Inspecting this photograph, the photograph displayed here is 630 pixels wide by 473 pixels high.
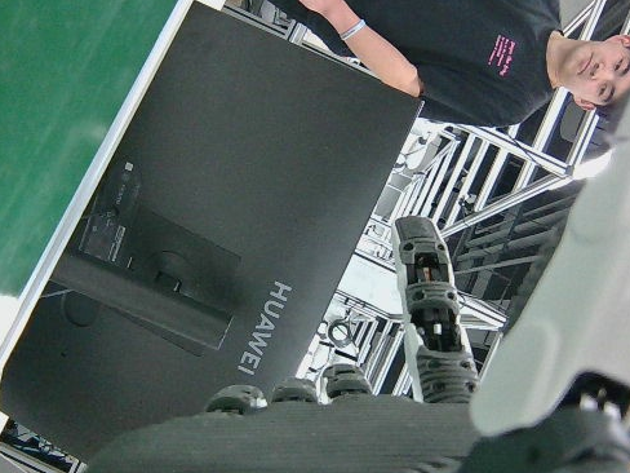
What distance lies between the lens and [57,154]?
0.670 feet

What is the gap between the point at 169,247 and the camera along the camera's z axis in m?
0.613

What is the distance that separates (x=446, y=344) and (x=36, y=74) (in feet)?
0.468

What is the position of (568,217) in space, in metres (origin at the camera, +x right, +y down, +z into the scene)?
(0.033, -0.002, 0.079)

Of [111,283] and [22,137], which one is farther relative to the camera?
[111,283]

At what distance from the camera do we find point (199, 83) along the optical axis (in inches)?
22.96

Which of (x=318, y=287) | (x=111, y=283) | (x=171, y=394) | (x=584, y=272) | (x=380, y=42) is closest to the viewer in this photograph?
(x=584, y=272)

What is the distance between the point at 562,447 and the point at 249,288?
544 mm

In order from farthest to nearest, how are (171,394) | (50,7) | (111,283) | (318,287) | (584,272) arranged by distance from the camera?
1. (171,394)
2. (318,287)
3. (111,283)
4. (50,7)
5. (584,272)

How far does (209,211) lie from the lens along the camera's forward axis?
23.55 inches

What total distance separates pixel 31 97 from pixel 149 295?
39.1 cm

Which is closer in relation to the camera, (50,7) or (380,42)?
(50,7)

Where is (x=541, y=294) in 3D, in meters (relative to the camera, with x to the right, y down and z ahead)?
(0.029, 0.007, 0.077)

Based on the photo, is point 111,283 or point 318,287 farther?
point 318,287

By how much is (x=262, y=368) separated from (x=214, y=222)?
6.18 inches

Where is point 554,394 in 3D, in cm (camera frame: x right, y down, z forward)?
(2.8, 1.9, 7.0)

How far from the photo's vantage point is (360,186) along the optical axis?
0.565m

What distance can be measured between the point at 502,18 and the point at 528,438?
1621mm

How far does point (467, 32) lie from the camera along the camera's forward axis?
4.980 ft

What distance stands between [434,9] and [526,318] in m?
1.556

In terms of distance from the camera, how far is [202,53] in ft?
1.899

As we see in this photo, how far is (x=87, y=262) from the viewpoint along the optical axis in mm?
540

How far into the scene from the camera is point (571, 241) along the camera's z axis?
77mm
